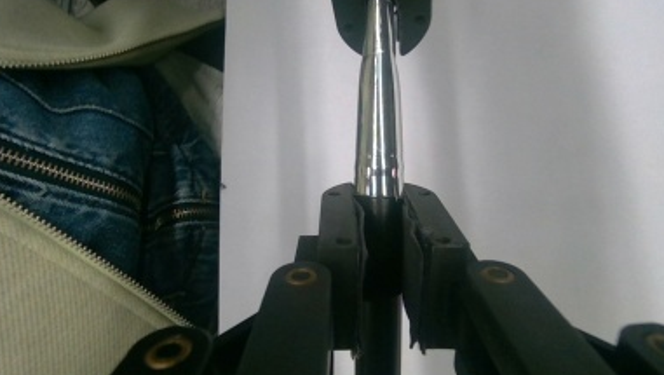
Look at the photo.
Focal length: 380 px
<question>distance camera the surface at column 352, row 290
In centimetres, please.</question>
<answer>about 7.4 centimetres</answer>
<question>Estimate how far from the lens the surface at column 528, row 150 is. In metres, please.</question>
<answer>about 0.179 metres</answer>
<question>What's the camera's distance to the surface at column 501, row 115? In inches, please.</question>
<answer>about 7.2 inches</answer>
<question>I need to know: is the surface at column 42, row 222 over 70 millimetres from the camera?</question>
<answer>yep</answer>
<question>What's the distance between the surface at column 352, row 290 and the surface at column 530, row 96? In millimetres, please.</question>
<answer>about 158 millimetres</answer>
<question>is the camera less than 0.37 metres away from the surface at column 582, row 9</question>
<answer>yep</answer>
